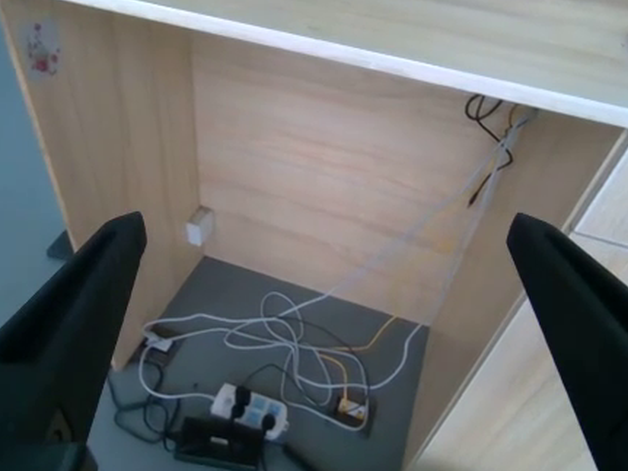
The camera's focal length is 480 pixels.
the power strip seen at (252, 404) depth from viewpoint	117.3 centimeters.
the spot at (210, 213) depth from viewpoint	136.9 centimeters.
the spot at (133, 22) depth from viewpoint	87.0 centimeters.
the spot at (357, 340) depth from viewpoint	135.1 centimeters.
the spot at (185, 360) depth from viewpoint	127.0 centimeters.
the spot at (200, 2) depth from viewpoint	55.4 centimeters.
